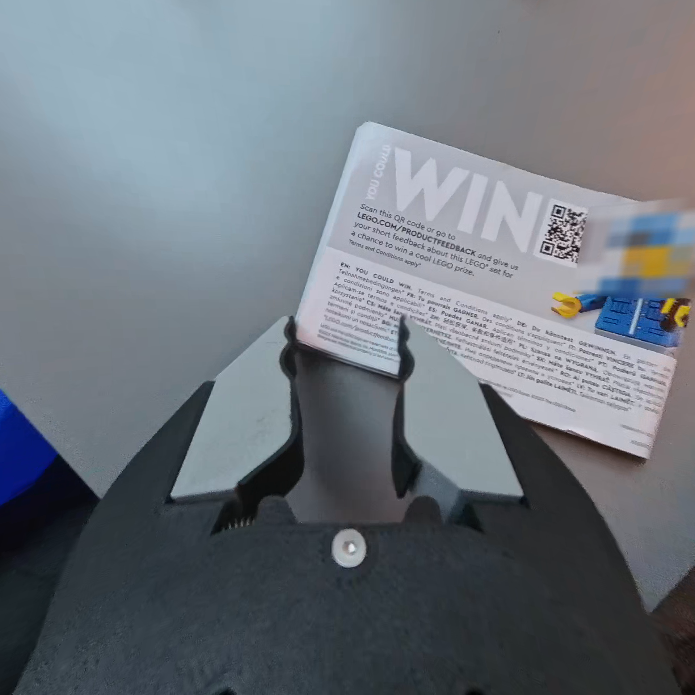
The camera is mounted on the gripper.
### How far into the scene is the spot at pixel [363, 388], counting from the camera? Give it in centimetres.
15.7 cm

### How far does the spot at pixel [480, 317] sit from the table at [150, 150]? Give it in centimetres.
20.5 cm

### What's the distance from my viewpoint to the table at [150, 150]? Give it in centimetres.
16.3 cm

